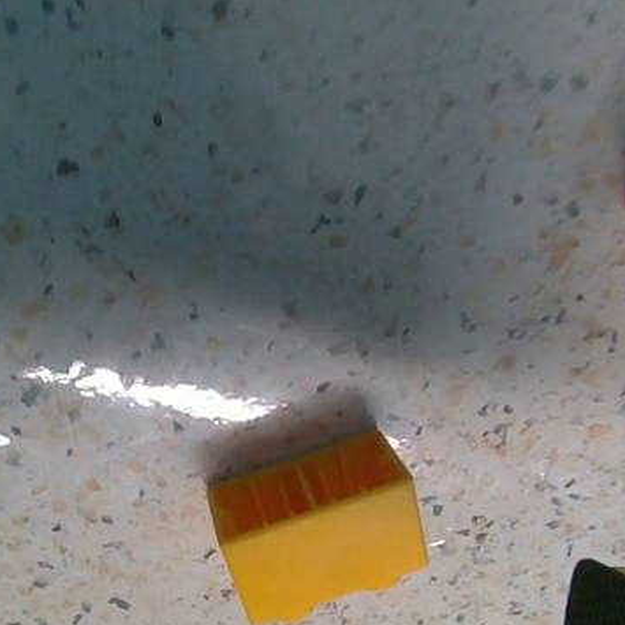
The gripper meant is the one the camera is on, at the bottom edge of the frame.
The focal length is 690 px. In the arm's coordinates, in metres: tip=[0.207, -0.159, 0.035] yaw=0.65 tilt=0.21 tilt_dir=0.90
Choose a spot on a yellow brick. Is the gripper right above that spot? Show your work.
Yellow brick: at (323, 525)
Where the gripper would land: (220, 517)
Error right in the image ≈ 0.015 m
Error up in the image ≈ -0.001 m
Image right, in the arm's axes = (cos(yaw), sin(yaw)) = (cos(0.65), sin(0.65)) = (0.796, 0.605)
Image up, in the arm's axes = (-sin(yaw), cos(yaw)) = (-0.605, 0.796)
Move = error right · image right + error up · image up = 0.015 · (0.796, 0.605) + (-0.001) · (-0.605, 0.796) = (0.013, 0.008) m
Target = tip + move = (0.207, -0.159) + (0.013, 0.008) = (0.220, -0.151) m
Length of the move = √(0.013² + 0.008²) = 0.015 m
Lined up (within 0.02 m)? 0.015 < 0.02, so yes
